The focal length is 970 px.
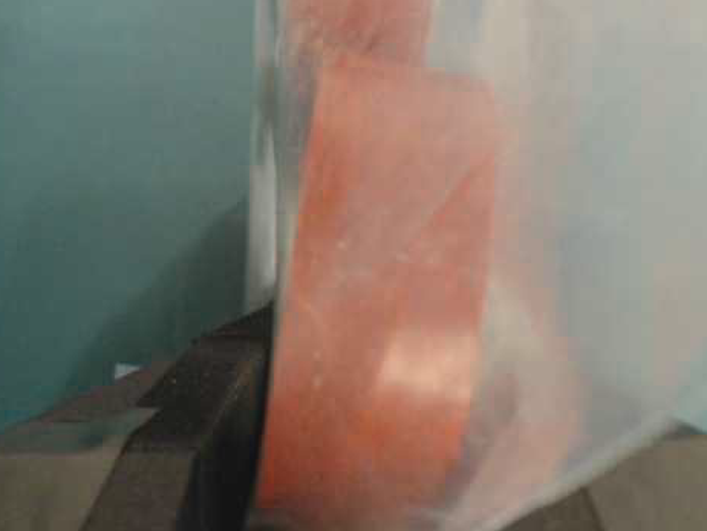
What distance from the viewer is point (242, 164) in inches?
8.03

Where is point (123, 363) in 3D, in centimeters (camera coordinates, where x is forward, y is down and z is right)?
(18.1, 1.8, -4.3)

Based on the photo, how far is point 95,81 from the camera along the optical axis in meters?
0.212

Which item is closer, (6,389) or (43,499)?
(43,499)

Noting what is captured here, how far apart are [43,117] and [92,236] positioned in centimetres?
3.2

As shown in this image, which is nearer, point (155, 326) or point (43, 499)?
point (43, 499)

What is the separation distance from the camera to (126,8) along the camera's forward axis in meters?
0.222

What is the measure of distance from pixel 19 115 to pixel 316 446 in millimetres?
129

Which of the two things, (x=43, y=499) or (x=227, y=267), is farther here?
(x=227, y=267)

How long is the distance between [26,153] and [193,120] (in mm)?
35

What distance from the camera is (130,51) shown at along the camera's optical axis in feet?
0.710

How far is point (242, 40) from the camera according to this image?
220 mm

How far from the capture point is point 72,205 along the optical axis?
7.75 inches

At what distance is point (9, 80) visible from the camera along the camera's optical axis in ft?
0.692

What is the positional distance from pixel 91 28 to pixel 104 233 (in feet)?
0.174

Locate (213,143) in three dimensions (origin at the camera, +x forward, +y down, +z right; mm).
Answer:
(206, -26, -29)

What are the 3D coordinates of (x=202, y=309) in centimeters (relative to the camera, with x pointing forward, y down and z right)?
(18.8, 0.9, -2.9)

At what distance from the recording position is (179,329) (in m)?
0.186

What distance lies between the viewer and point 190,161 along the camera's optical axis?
20.3cm

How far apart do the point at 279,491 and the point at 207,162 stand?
0.107 m

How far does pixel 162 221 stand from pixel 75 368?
0.114ft
